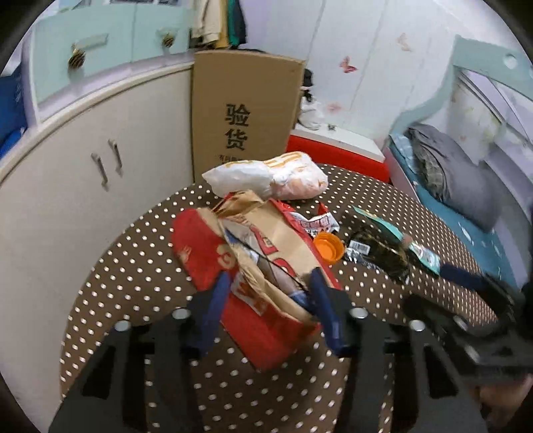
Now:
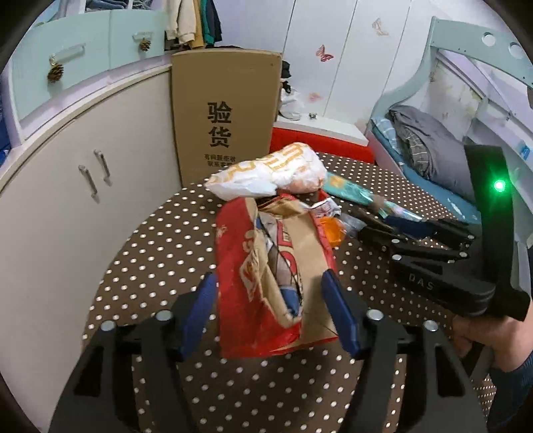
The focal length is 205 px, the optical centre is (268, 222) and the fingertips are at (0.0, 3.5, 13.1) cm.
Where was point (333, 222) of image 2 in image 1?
[330, 238]
